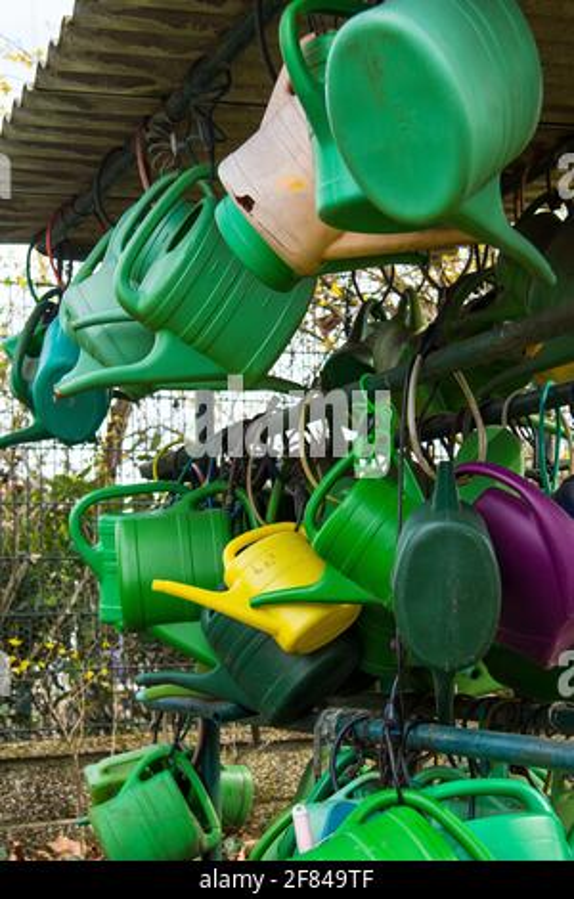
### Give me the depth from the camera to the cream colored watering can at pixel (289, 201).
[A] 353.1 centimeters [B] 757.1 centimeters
A

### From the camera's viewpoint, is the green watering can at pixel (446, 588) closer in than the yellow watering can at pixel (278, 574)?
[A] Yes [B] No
A

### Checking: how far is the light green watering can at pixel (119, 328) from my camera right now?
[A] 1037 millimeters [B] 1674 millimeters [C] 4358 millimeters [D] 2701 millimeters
C

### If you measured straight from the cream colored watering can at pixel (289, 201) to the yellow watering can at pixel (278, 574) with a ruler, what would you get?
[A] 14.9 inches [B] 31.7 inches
B

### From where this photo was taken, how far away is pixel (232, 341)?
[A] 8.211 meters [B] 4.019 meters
B

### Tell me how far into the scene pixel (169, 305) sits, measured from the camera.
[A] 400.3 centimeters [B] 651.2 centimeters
A

